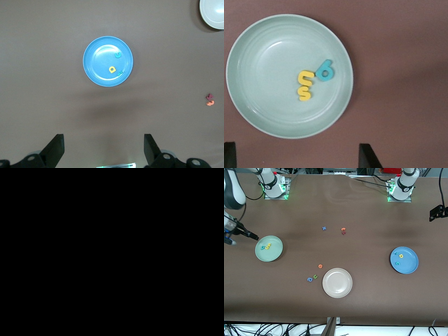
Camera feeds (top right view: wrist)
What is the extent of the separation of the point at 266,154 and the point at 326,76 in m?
0.19

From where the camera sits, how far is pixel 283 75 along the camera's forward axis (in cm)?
34.0

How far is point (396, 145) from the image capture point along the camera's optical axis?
1.249 feet

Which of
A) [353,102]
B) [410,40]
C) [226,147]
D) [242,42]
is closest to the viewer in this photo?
[226,147]

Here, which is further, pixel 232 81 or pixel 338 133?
pixel 338 133

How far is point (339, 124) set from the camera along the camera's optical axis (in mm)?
369

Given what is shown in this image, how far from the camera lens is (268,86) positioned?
34.4 centimetres

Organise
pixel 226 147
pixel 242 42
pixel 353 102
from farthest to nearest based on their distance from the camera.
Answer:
pixel 353 102 → pixel 242 42 → pixel 226 147

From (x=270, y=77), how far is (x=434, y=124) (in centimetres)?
28.1

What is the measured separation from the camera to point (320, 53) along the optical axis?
13.03 inches

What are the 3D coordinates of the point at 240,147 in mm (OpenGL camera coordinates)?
(-177, -118, -382)

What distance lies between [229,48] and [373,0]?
0.24 m

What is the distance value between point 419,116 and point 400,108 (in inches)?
1.34

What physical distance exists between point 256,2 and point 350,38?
156mm

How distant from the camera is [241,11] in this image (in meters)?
0.31

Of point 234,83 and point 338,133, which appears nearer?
point 234,83

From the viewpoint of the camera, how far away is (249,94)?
0.34 metres

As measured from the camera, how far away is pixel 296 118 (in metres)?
0.36

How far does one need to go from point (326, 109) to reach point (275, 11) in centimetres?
17.8

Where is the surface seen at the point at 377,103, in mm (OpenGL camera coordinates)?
(66, -31, -359)

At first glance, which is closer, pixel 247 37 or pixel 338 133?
pixel 247 37

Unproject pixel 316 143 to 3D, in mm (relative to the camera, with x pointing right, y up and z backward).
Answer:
(-34, -106, -379)

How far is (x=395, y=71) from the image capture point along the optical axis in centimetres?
34.4
